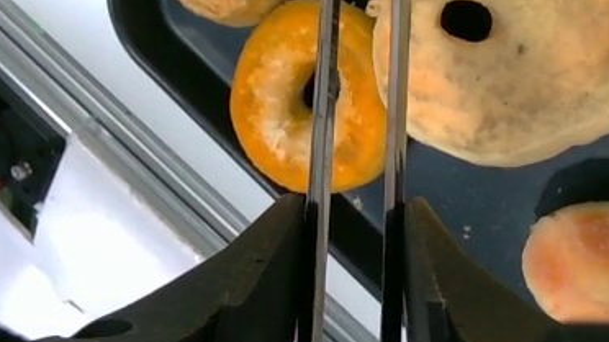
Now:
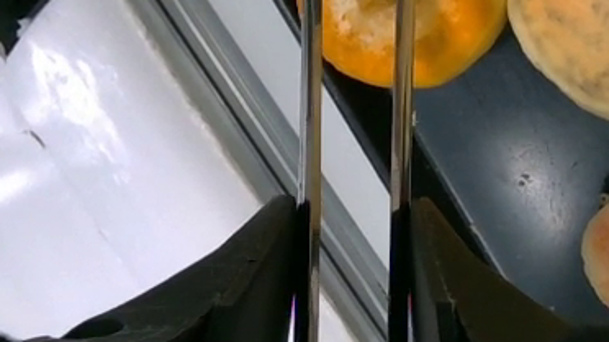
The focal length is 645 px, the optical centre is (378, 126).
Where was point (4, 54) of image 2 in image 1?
[30, 238]
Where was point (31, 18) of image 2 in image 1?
[42, 201]
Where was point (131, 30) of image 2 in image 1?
[118, 190]
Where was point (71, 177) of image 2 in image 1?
hidden
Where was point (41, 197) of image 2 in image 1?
out of view
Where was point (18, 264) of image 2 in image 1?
out of view
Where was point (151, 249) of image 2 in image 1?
out of view
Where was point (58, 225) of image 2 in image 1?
out of view
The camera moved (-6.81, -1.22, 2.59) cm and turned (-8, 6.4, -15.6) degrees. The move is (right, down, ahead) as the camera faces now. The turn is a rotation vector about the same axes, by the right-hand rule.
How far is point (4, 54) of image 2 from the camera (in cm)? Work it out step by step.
Same point in image 1: (30, 238)
Lens distortion: small
Corrected for the turn = (30, 238) rotated by (8, -6.4, 15.6) degrees = (-73, 39)
Disparity in x = -73 - 4 = -77 px
Pixels from centre = -73 - 378 = -451 px
Depth = (focal length · move right - pixels from centre · move ahead) / disparity = (645 · (-6.81) - (-451) · 2.59) / (-77) = (-4392.45 - (-1168.09)) / (-77) = -3224.36 / (-77) = 41.9 cm
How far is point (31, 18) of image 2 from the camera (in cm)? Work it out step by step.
Same point in image 1: (42, 201)
Lens distortion: small
Corrected for the turn = (42, 201) rotated by (8, -6.4, 15.6) degrees = (-52, 4)
Disparity in x = -52 - 31 = -83 px
Pixels from centre = -52 - 378 = -430 px
Depth = (focal length · move right - pixels from centre · move ahead) / disparity = (645 · (-6.81) - (-430) · 2.59) / (-83) = (-4392.45 - (-1113.7)) / (-83) = -3278.75 / (-83) = 39.5 cm
